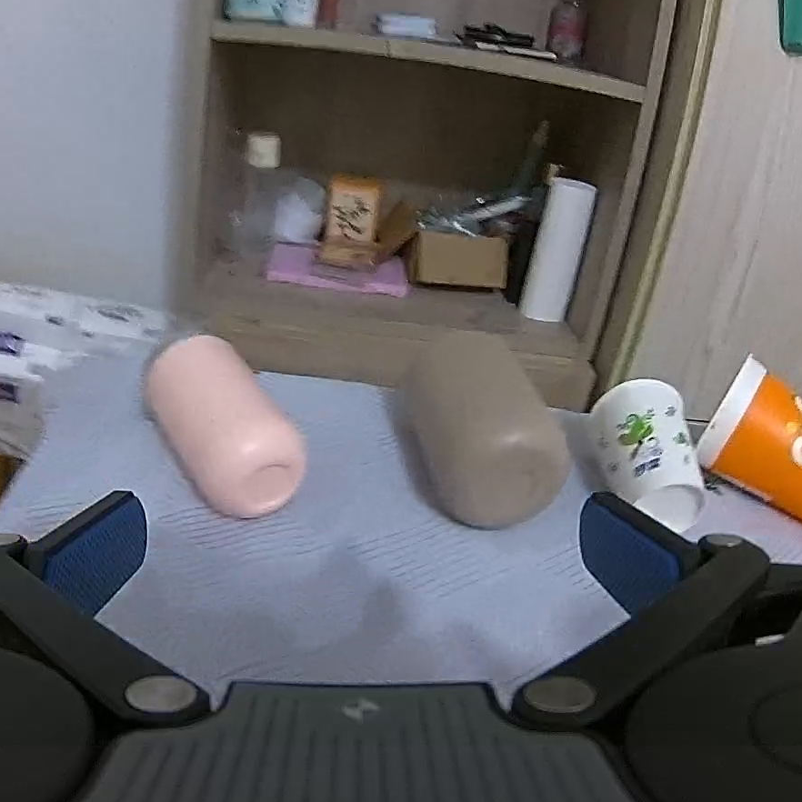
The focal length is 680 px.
> If you guide a person sharing the camera's view toward the orange paper cup at 764,440 by clock directions, with 12 straight ahead, is it closer to 3 o'clock or 9 o'clock? Format: JSON
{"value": "3 o'clock"}
> In standard pixel coordinates, does the orange paper cup at 764,440 have a larger x-coordinate than the pink bottle at 234,440? Format: JSON
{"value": "yes"}
> To set a cup down as far from the pink bottle at 234,440 as possible, which side of the image should it go on, left or right? Format: JSON
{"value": "right"}
